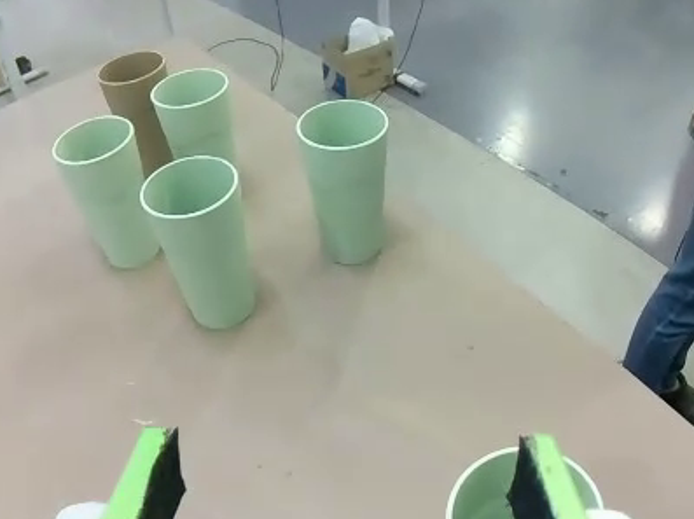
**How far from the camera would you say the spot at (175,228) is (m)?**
The spot at (175,228) sits 0.51 m from the camera.

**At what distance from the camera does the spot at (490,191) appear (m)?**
The spot at (490,191) lies at roughly 2.16 m from the camera.

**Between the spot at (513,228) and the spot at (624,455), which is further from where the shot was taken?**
Between the spot at (624,455) and the spot at (513,228), the object deeper in the scene is the spot at (513,228).

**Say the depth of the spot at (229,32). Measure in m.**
The range from the camera to the spot at (229,32) is 3.34 m.

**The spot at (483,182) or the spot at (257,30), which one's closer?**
Between the spot at (257,30) and the spot at (483,182), the one closer to the camera is the spot at (483,182).

